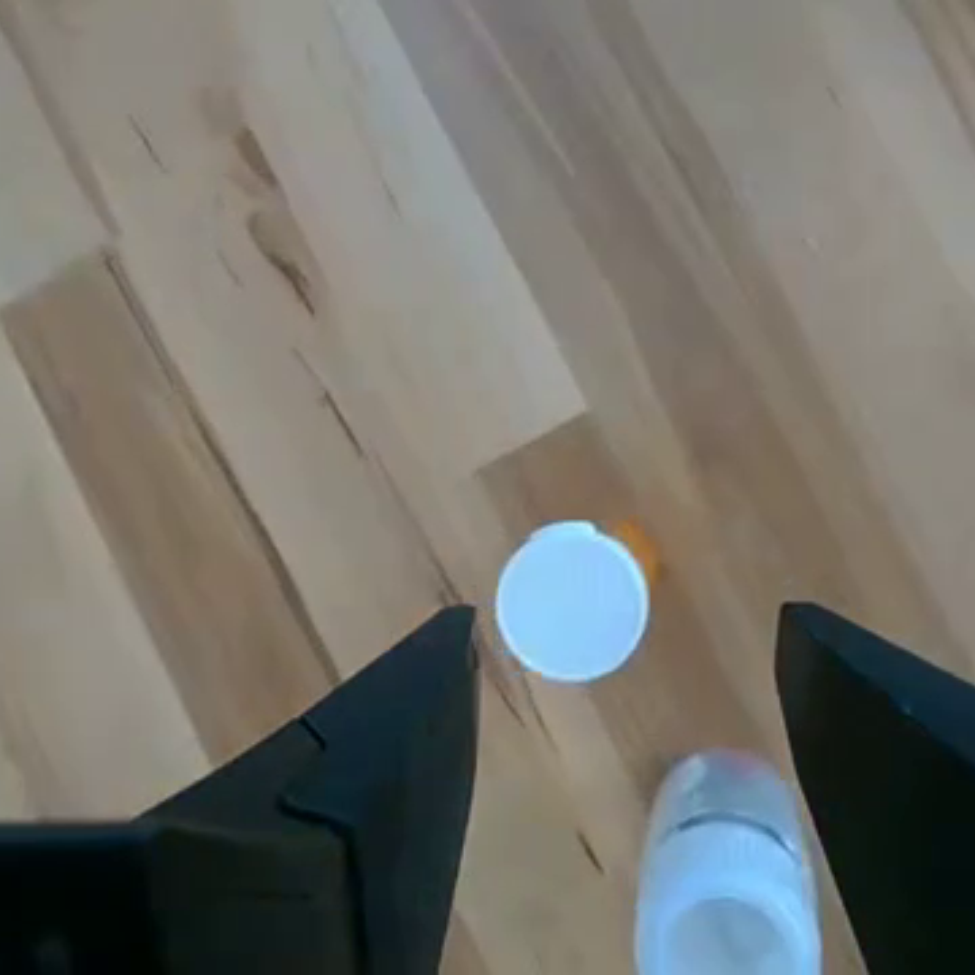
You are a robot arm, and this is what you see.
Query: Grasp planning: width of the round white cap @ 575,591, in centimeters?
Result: 2.5 cm
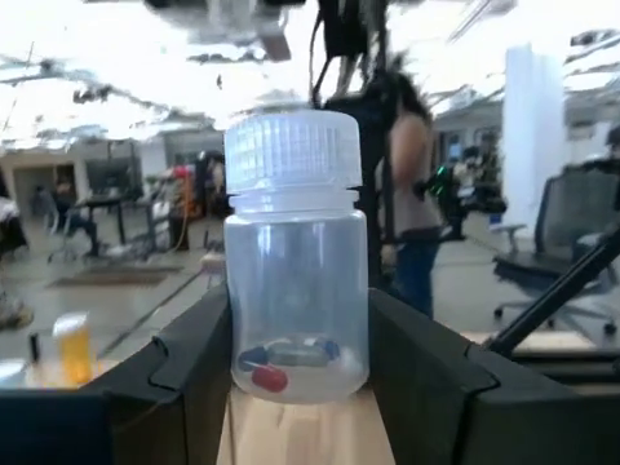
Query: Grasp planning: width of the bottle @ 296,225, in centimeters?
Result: 3.3 cm
